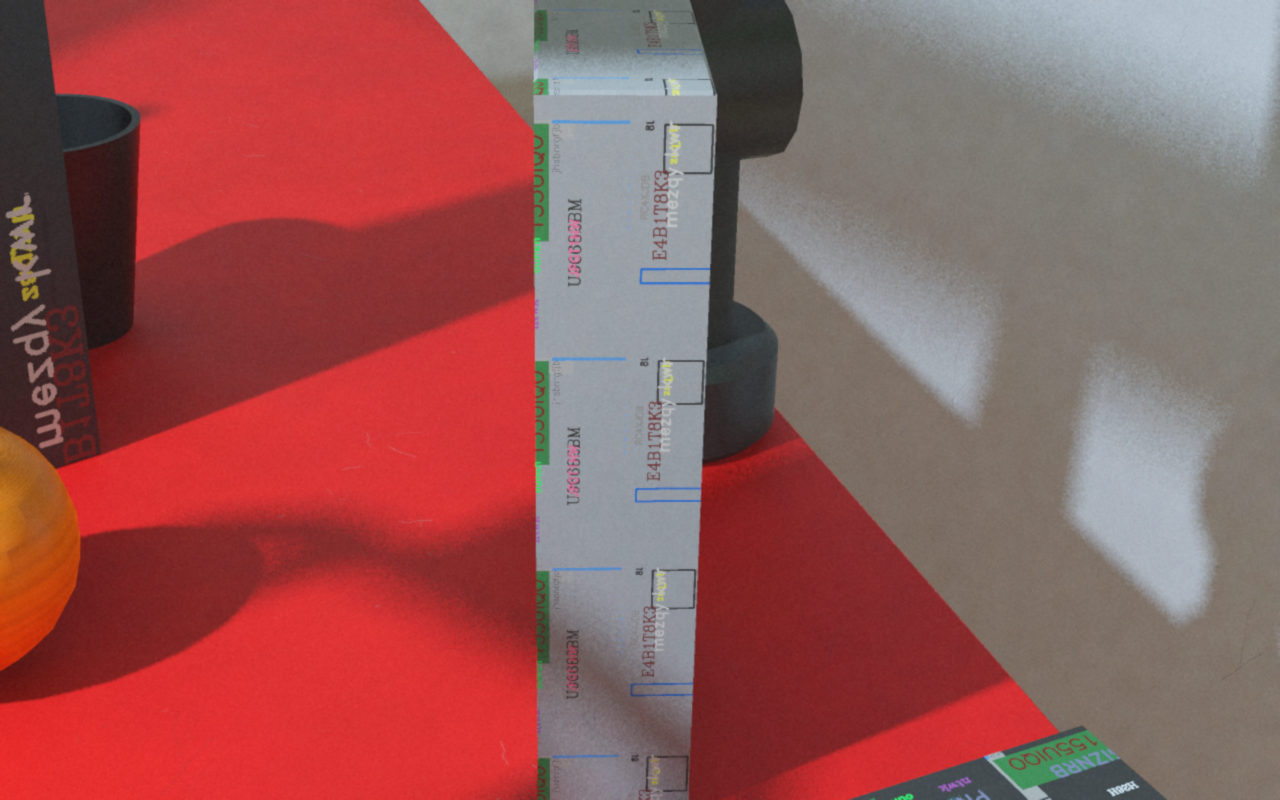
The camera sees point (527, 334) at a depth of 69 cm.
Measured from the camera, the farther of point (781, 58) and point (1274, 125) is point (1274, 125).
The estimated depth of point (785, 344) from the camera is 158 cm.
